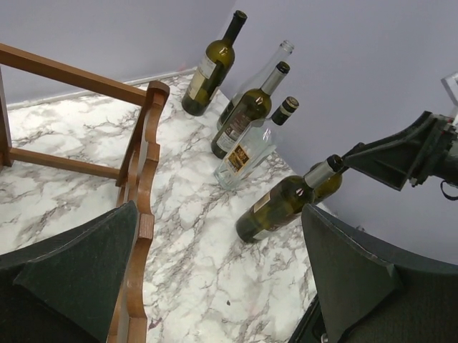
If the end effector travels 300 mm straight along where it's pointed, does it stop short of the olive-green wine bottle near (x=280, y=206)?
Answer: No.
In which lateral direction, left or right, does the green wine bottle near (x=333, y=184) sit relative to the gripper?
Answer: Right.
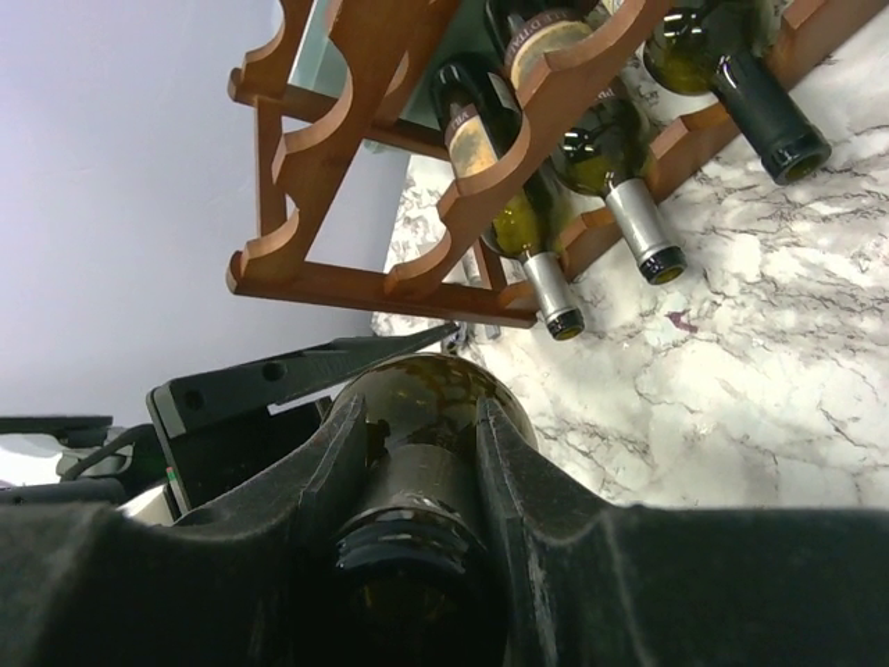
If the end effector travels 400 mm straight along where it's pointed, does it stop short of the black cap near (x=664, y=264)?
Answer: No.
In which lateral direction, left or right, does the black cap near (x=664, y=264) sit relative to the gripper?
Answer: Right.
